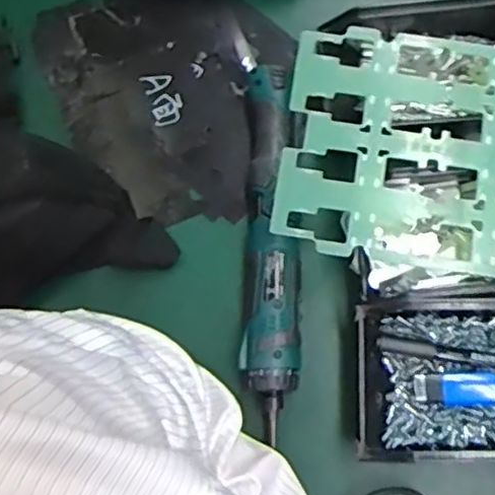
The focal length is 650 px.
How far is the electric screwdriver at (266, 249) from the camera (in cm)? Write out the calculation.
Edge pixels: (266, 64), (271, 448)
True size across the view ~ 29.8 cm
Apparent size = sqrt((271 - 266)**2 + (448 - 64)**2) = 384 px
Distance from the camera = focal length * true size / apparent size = 650 * 29.8 / 384 = 50.4 cm
